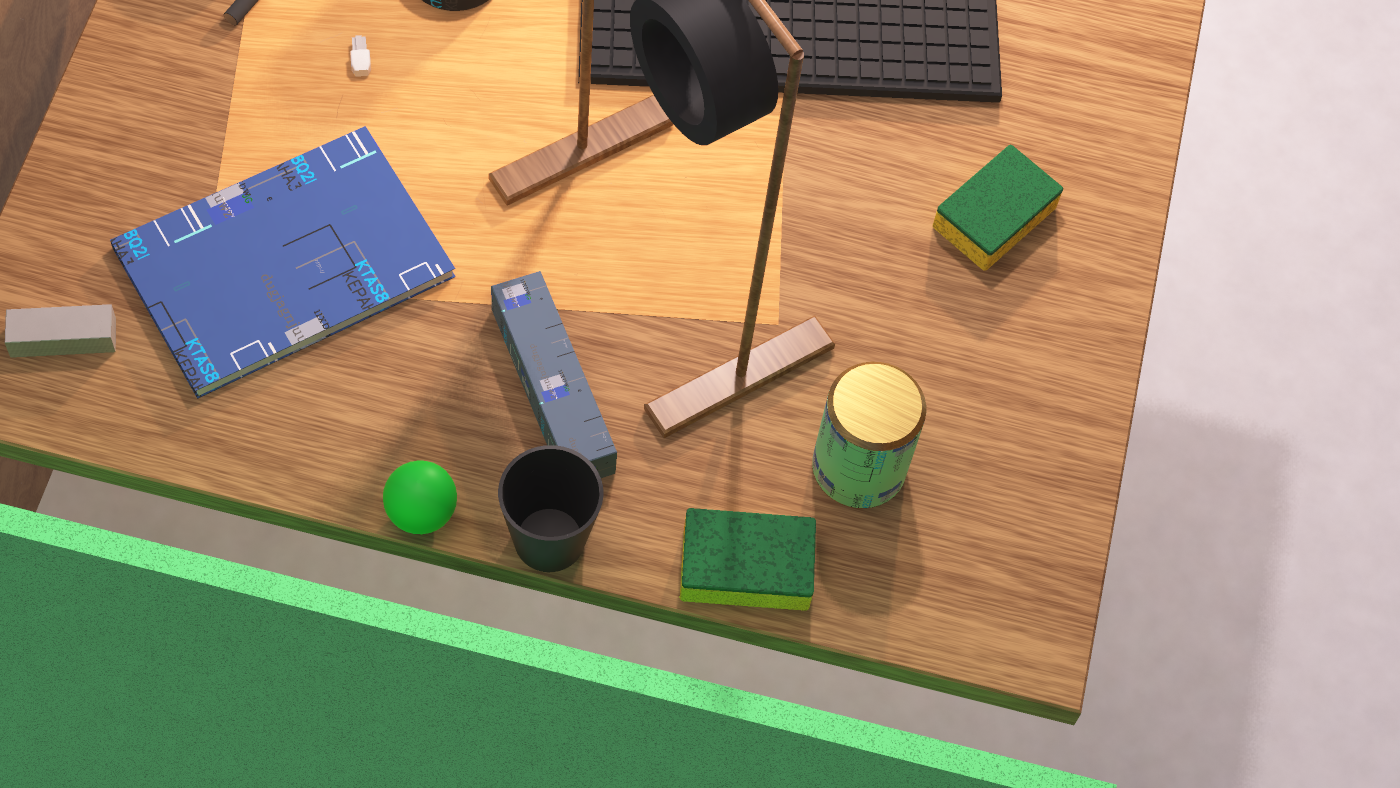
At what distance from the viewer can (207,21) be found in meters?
2.013

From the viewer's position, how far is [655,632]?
249.7 centimetres

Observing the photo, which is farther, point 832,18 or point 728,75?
point 832,18

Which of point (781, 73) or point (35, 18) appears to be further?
point (35, 18)

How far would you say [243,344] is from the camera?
73.15 inches

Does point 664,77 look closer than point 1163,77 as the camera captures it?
Yes

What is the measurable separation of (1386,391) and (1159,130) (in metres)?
0.797

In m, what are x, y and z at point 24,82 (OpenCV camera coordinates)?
(-0.616, -0.284, 2.176)

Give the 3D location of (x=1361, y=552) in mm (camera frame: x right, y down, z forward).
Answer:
(719, 172, 2595)

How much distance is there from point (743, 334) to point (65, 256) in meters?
0.548

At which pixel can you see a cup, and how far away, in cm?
(550, 505), 181.8 cm

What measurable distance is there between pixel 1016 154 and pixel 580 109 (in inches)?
14.26

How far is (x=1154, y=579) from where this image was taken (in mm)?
2564

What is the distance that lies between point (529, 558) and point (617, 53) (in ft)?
1.541

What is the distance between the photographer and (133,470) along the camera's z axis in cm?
181.8

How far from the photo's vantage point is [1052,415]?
1894mm

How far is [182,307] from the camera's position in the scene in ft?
6.133

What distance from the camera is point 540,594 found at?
8.227 ft
